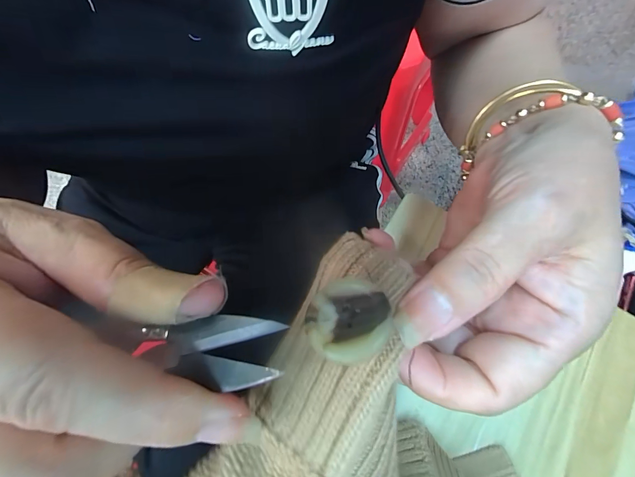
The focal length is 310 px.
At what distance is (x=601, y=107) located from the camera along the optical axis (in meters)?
0.135

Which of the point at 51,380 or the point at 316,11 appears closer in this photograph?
the point at 51,380

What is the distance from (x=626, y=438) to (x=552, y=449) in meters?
0.057

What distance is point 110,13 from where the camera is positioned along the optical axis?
5.09 inches

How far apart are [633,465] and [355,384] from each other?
0.918 ft

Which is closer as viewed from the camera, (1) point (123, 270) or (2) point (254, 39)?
(1) point (123, 270)

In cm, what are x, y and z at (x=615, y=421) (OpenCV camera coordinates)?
(22.1, 13.6, 22.6)

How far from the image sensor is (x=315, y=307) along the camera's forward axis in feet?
0.319

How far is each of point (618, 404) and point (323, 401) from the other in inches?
10.88

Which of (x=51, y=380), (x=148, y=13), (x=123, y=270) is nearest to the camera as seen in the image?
(x=51, y=380)

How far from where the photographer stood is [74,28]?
13.1 centimetres

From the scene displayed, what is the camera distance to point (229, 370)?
0.262 feet

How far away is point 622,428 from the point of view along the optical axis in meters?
0.225

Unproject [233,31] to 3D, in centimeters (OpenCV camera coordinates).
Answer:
(-3.7, -9.1, 13.5)

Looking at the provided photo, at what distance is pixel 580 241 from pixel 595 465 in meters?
0.229

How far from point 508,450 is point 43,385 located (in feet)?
0.913

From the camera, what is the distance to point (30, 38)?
129 mm

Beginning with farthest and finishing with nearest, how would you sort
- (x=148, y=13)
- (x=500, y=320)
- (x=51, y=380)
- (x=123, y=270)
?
(x=148, y=13), (x=500, y=320), (x=123, y=270), (x=51, y=380)

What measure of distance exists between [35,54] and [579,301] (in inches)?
9.06

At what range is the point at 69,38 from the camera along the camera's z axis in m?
0.133

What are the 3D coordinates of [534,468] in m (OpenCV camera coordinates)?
(0.154, 0.163, 0.216)

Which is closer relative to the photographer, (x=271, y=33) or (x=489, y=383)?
(x=489, y=383)

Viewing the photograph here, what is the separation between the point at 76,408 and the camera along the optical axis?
0.066m
